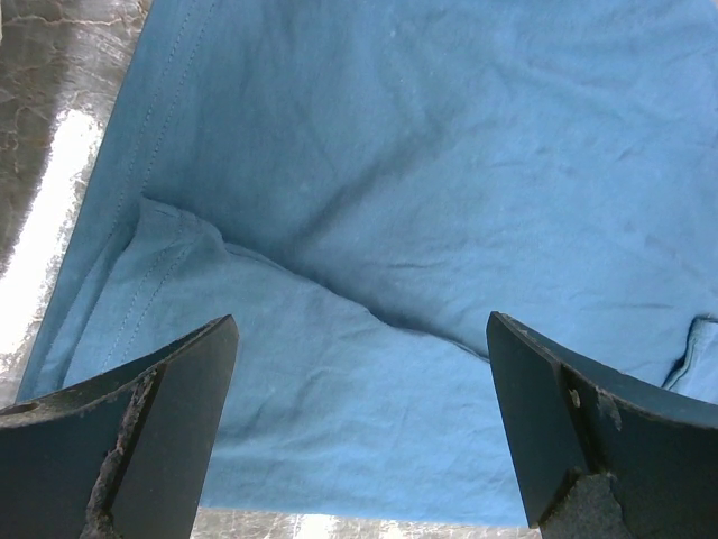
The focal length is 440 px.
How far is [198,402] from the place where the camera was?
11.6 cm

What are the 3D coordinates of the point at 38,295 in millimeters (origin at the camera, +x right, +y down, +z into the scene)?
(-123, 9, 164)

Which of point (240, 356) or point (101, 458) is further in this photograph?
point (240, 356)

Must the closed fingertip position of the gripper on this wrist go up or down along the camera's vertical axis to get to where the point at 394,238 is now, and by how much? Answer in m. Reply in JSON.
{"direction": "up", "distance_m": 0.035}

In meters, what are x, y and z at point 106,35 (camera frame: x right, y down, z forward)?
(-0.090, -0.082, 0.151)

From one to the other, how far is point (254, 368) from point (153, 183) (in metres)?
0.09

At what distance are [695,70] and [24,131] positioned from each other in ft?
1.19

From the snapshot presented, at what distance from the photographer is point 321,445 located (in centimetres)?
23.2

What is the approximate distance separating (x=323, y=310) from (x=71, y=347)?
0.10 meters

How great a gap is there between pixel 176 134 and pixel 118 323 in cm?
7.7

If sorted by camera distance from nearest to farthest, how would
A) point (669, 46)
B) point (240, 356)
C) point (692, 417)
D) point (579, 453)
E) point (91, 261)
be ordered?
point (692, 417) → point (579, 453) → point (91, 261) → point (240, 356) → point (669, 46)

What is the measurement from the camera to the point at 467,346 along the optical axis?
0.844 feet

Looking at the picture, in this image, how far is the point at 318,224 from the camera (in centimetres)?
20.2

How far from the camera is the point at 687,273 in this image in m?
0.34

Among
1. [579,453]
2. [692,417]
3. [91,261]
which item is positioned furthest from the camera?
[91,261]

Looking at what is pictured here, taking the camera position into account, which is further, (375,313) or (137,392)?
(375,313)

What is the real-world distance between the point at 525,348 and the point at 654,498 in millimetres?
52

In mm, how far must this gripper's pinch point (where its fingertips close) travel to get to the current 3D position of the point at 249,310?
65

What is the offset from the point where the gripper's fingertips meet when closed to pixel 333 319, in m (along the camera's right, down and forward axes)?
(-0.013, 0.004, 0.057)

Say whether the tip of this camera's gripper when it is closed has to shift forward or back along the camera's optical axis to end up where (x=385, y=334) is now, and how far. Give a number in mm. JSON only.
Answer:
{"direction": "forward", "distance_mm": 71}

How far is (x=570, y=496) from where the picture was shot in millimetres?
89

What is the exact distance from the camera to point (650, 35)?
0.839 ft

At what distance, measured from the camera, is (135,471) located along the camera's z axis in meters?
0.09

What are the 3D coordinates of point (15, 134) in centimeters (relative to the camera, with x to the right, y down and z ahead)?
(-12.0, -4.7, 14.8)

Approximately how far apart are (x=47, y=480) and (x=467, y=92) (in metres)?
0.22

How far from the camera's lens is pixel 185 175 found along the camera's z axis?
17.4 cm

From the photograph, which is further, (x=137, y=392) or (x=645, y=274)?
(x=645, y=274)
